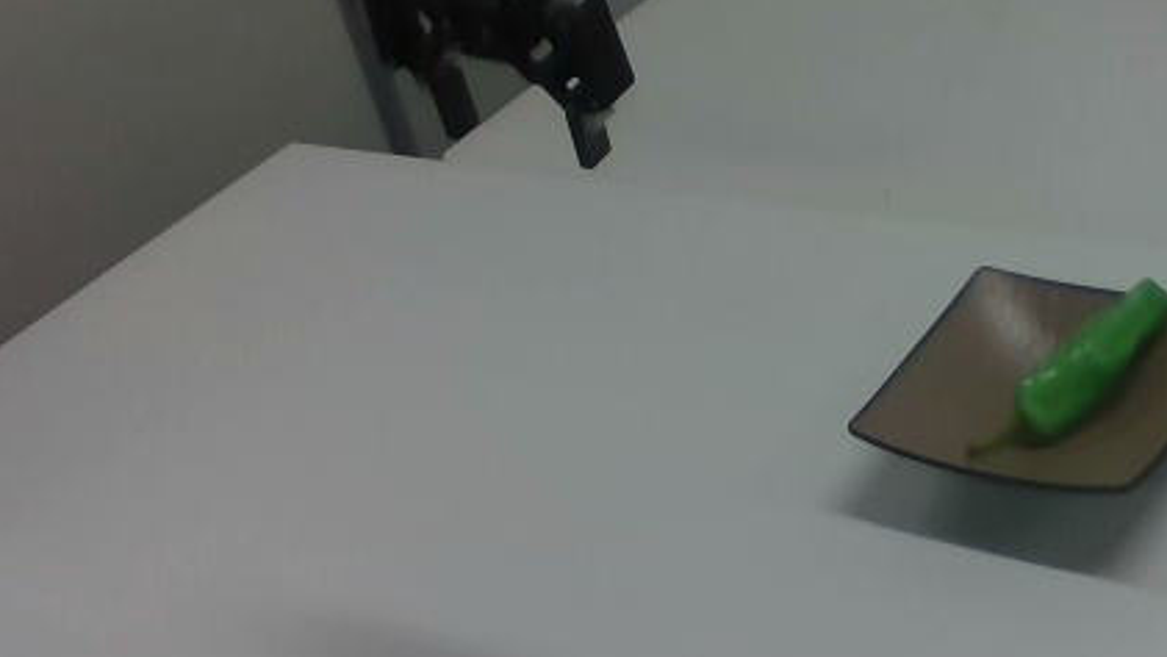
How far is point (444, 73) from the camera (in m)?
0.93
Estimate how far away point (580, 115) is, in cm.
89.0
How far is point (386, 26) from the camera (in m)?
0.91
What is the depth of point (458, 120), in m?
0.95
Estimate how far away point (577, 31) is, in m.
0.84
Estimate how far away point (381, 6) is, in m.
0.90
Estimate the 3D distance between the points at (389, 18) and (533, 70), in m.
0.10
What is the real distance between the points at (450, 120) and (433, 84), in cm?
2.2
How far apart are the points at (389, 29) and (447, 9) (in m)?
0.05
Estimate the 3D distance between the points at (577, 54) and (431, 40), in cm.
9.4
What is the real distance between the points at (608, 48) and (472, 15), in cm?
7.4
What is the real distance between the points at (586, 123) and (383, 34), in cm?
12.6
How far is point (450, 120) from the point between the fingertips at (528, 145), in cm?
4.6
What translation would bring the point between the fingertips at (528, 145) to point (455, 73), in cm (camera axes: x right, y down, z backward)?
-4.0, -4.0, 0.0
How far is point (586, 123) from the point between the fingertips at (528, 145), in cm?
6.0
